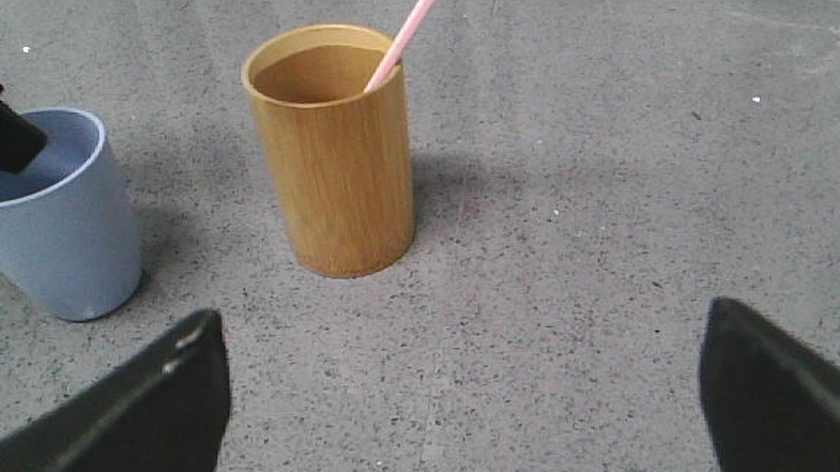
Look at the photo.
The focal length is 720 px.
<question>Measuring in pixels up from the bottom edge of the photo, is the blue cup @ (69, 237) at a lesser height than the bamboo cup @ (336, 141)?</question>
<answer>Yes.</answer>
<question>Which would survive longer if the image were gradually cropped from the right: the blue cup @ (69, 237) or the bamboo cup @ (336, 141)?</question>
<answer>The blue cup.</answer>
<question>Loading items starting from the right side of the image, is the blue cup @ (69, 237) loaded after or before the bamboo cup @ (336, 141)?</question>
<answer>After.</answer>
